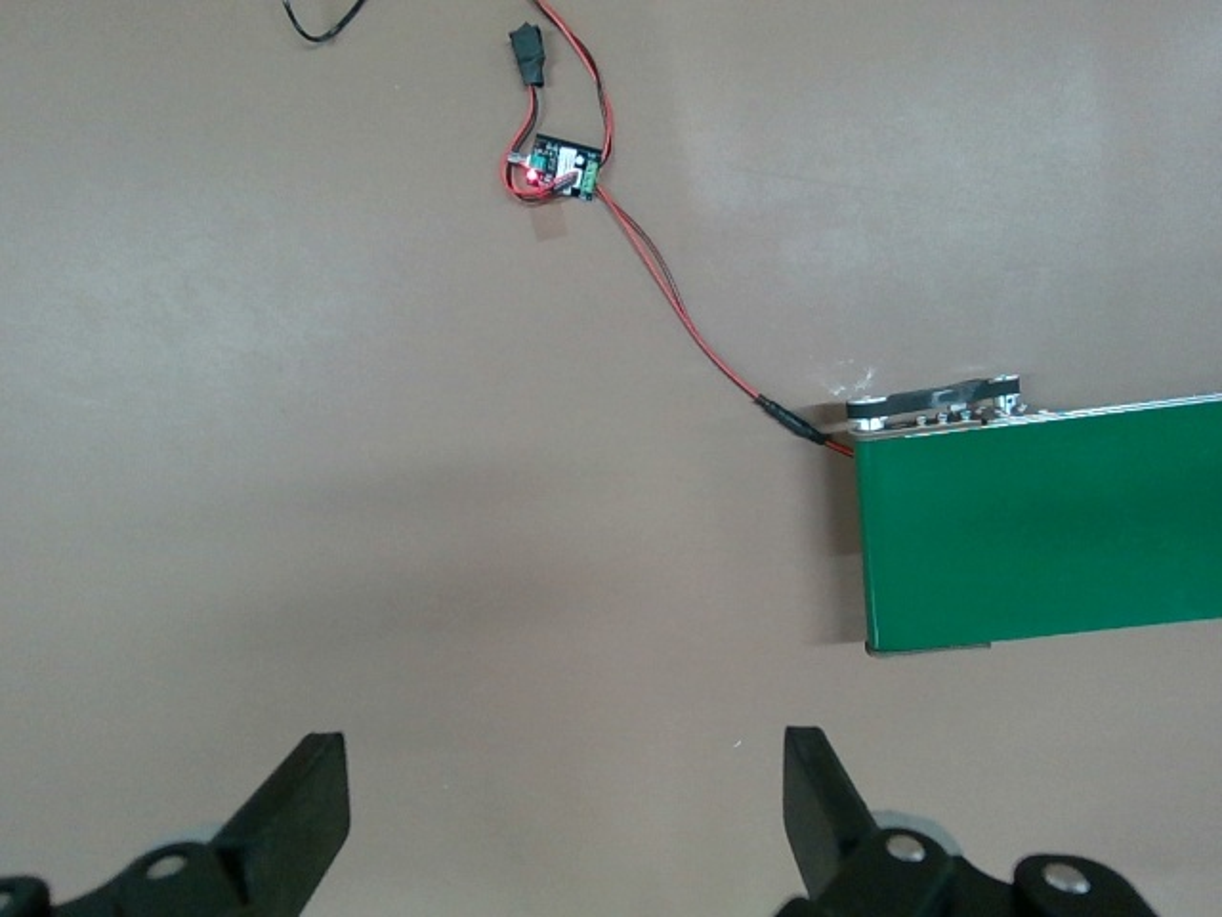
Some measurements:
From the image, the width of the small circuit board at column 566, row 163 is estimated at 0.049m.
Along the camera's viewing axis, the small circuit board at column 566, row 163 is 0.517m out.
